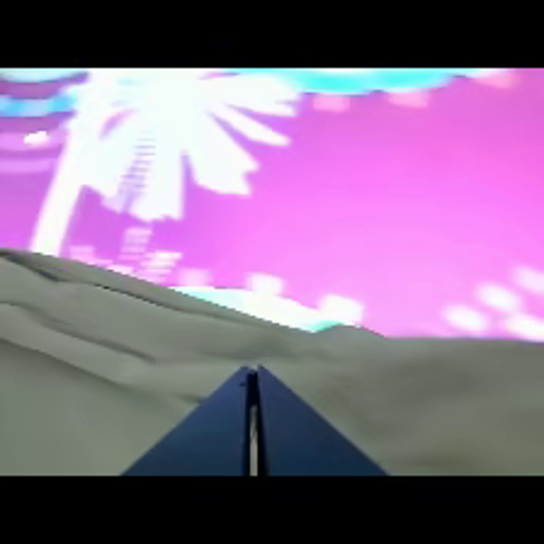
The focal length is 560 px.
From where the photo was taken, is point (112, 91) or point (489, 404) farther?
point (112, 91)

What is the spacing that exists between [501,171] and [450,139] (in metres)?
0.045

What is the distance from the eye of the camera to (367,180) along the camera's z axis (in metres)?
0.433

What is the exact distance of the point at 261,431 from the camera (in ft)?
0.450

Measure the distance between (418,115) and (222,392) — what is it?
1.203ft

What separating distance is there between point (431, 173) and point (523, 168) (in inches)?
2.41

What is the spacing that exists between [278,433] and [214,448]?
0.62 inches

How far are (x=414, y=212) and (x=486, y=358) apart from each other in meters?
0.120

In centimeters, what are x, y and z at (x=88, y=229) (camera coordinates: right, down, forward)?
(-13.1, -6.4, 49.4)

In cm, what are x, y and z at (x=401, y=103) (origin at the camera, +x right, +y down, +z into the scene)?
(13.1, -15.7, 44.1)

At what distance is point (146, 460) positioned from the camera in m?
0.106

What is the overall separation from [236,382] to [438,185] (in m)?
0.322

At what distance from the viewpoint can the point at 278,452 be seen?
0.116 meters

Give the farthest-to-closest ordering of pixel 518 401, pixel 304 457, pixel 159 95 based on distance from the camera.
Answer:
1. pixel 159 95
2. pixel 518 401
3. pixel 304 457

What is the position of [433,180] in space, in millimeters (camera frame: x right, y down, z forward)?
(146, -90, 415)

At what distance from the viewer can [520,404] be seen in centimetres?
34.7

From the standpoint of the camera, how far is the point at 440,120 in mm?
427

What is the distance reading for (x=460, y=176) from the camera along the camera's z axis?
409 mm

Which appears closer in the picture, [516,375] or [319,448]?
[319,448]

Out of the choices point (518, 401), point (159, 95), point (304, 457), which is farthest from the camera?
point (159, 95)

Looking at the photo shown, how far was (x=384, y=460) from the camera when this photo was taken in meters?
0.354

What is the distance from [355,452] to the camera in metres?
0.111

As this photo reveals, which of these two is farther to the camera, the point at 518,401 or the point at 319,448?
the point at 518,401
